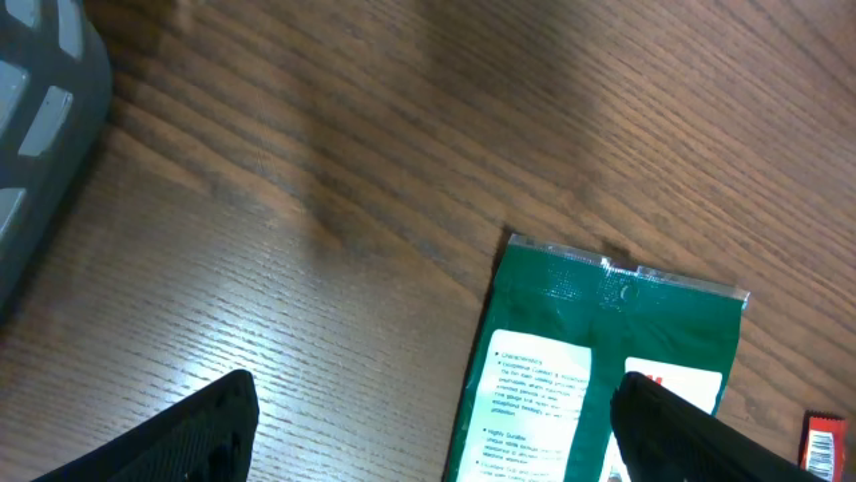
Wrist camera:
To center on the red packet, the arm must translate right.
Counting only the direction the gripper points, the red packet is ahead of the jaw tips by 10.5 cm.
